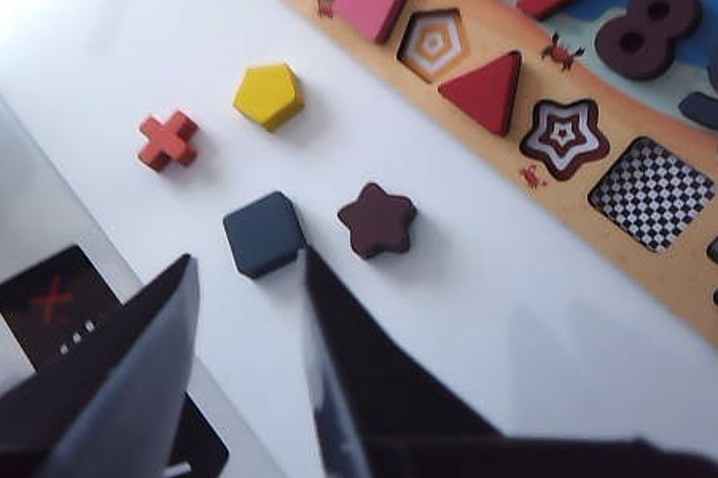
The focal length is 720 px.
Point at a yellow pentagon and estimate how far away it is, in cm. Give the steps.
Location: (269, 97)
Edges: (247, 116), (292, 71)
Size in pixels = sqrt((292 - 247)^2 + (116 - 71)^2) = 64 px
Actual size ≈ 3.3 cm
Depth = focal length * actual size / size in pixels = 720 * 3.3 / 64 = 37.1 cm
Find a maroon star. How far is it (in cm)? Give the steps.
Location: (379, 217)
Edges: (350, 233), (413, 206)
Size in pixels = sqrt((413 - 350)^2 + (233 - 206)^2) = 69 px
Actual size ≈ 3.0 cm
Depth = focal length * actual size / size in pixels = 720 * 3.0 / 69 = 31.3 cm
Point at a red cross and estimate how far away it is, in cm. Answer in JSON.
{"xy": [166, 145], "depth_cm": 38.3}
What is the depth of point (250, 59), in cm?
39.4
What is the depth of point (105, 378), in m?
0.082
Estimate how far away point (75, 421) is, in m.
0.072
